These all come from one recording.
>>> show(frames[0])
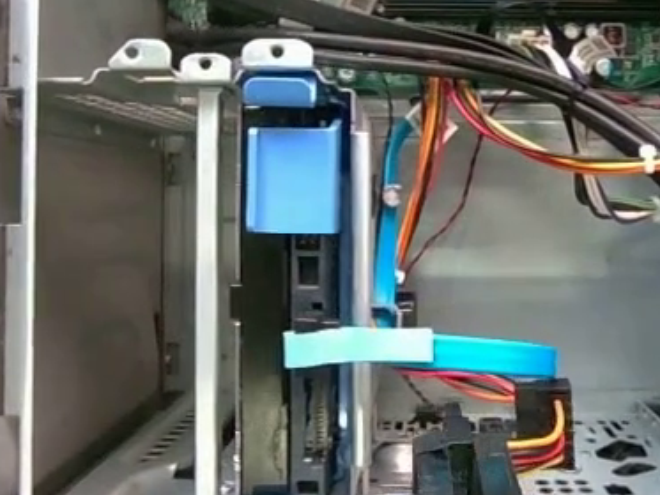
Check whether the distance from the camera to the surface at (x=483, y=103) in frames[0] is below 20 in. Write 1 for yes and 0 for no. 1
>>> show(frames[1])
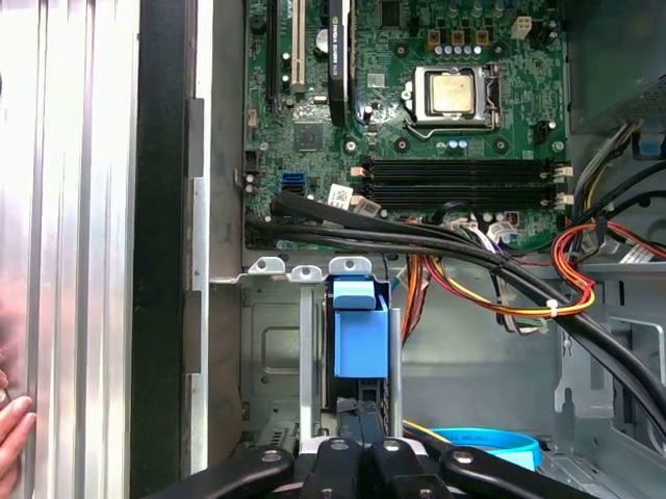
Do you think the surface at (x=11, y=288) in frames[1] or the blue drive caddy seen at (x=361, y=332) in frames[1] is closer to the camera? The blue drive caddy seen at (x=361, y=332) in frames[1].
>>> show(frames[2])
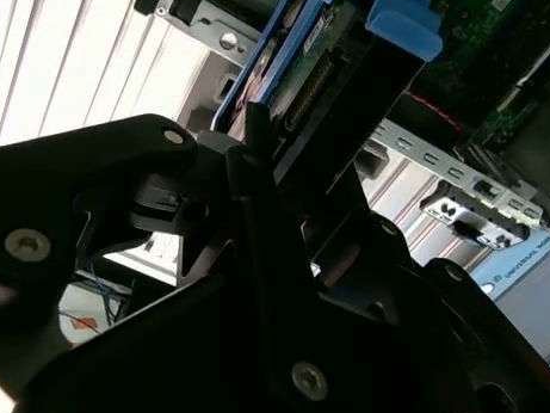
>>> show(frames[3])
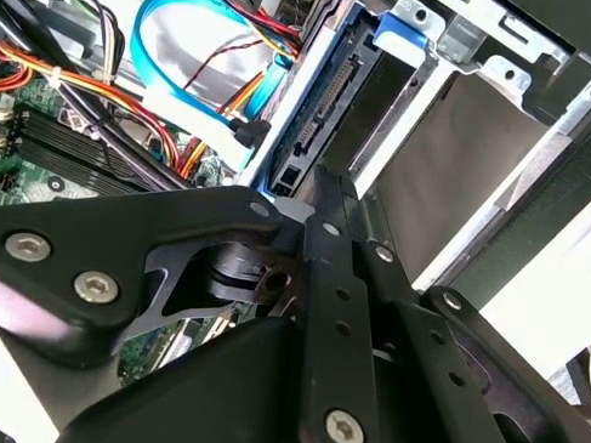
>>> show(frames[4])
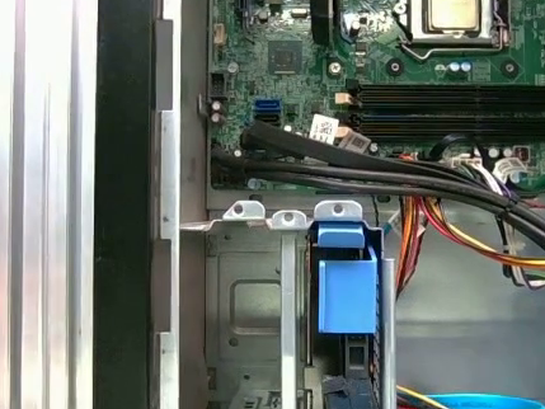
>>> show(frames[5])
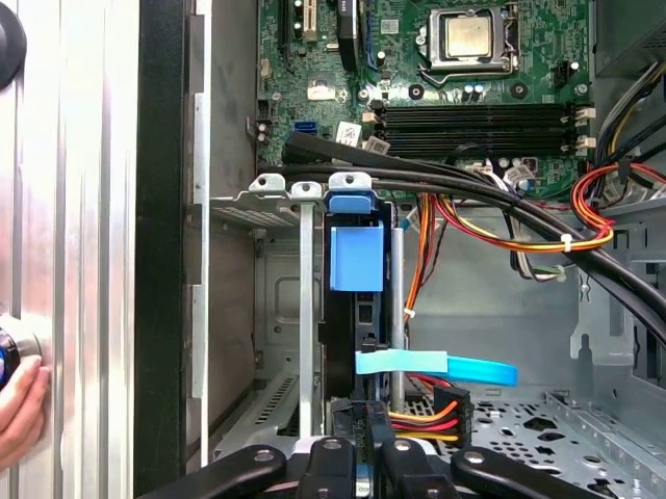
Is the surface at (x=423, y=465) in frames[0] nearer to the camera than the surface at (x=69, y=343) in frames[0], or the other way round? The surface at (x=423, y=465) in frames[0].
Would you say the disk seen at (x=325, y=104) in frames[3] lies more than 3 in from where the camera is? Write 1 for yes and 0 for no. 1
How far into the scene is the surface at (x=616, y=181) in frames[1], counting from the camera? Around 12.3 in.
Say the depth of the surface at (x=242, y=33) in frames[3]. Around 11.8 in.
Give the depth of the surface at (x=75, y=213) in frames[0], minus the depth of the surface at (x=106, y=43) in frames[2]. -7.6 in.
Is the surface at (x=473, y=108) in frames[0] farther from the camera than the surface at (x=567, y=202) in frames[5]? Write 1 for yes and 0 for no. 0
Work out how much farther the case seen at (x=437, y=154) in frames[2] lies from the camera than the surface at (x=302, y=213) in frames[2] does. Around 6.8 in.
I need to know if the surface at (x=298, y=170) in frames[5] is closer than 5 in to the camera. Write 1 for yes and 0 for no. 0
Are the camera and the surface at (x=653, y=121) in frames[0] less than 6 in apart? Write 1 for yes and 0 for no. 0
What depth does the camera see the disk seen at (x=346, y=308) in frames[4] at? Around 7.1 in.
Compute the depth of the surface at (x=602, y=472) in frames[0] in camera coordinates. Around 10.1 in.
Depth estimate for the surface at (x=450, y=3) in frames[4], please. Around 12.4 in.
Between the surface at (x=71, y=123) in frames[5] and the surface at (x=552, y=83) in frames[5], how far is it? Around 15.2 in.
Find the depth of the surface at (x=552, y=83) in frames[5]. Around 11.8 in.
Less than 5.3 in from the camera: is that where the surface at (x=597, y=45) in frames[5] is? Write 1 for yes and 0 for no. 0
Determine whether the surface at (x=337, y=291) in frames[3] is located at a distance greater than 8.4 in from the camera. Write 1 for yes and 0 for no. 0
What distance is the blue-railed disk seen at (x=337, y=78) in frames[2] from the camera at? Around 4.9 in.
